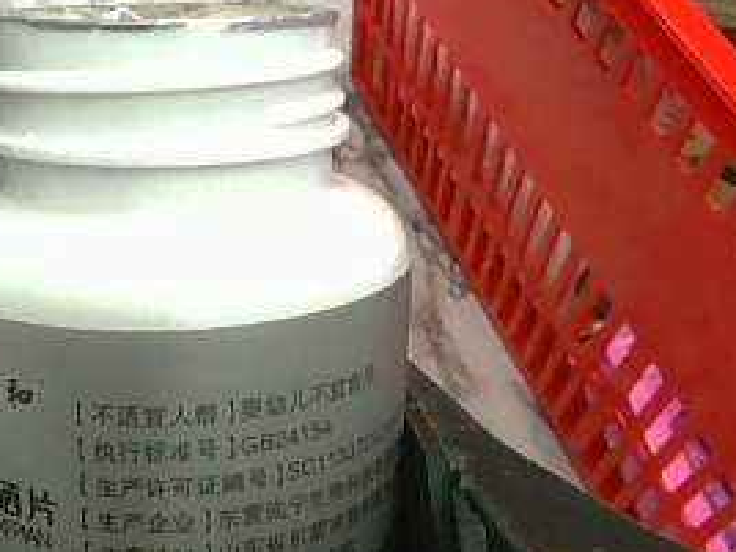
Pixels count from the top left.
| pixel (x=454, y=325) z-depth (cm) | 52.9 |
| pixel (x=105, y=201) distance from lens (cm) | 9.6 |
| pixel (x=624, y=130) to pixel (x=520, y=12) straight line (cm) | 6.9 |
| pixel (x=624, y=130) depth value (cm) | 36.9 |
| sensor-to-pixel (x=23, y=188) distance (cm) | 9.9 |
| pixel (x=520, y=12) depth value (cm) | 40.7 |
